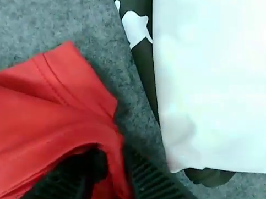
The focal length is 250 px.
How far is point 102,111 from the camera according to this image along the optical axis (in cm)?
15.3

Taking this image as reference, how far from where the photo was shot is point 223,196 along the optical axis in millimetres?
194

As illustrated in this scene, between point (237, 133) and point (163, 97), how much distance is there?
4.7 centimetres

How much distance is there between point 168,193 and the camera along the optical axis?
0.305 ft

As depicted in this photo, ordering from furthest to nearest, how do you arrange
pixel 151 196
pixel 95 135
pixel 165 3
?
pixel 165 3
pixel 95 135
pixel 151 196

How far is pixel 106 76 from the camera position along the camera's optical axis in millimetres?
182

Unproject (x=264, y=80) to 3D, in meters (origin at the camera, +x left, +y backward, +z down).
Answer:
(-0.076, -0.152, -0.011)

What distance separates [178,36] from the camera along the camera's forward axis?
15.6 cm

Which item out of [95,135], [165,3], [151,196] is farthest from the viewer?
[165,3]

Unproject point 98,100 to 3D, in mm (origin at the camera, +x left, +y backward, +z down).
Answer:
(21, -155, 0)

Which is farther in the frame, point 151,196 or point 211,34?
point 211,34

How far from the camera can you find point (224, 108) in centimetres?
15.0

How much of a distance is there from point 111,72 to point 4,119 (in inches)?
3.20

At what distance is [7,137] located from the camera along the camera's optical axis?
0.13m

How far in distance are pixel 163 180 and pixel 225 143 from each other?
0.06 m

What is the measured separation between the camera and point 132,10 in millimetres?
168

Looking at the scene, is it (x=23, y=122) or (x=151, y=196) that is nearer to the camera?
(x=151, y=196)

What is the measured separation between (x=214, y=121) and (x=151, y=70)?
0.05 meters

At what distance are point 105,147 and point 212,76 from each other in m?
0.08

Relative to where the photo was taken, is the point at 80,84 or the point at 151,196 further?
the point at 80,84

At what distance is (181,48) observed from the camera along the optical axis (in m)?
0.15

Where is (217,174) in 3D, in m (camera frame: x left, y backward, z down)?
(-0.052, -0.158, 0.047)

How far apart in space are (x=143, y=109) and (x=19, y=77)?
3.49 inches
